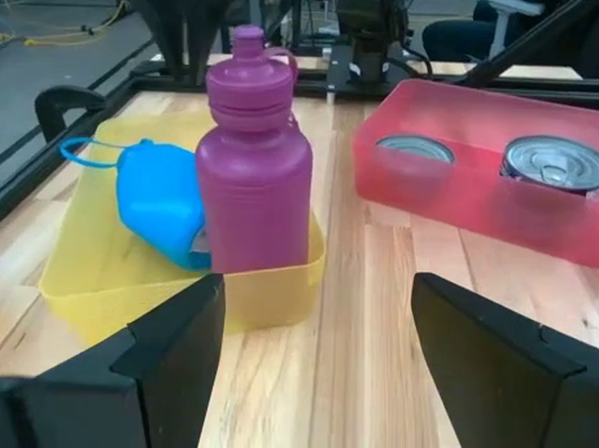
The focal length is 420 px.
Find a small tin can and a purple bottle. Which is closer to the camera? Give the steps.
Small tin can: pixel (546, 161), depth ≈ 37.2 cm
Purple bottle: pixel (254, 149), depth ≈ 23.5 cm
Compare the depths: 23.5 < 37.2
Closer: purple bottle
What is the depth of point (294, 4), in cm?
250.5
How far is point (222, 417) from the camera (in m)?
0.263
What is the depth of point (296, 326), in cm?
31.7
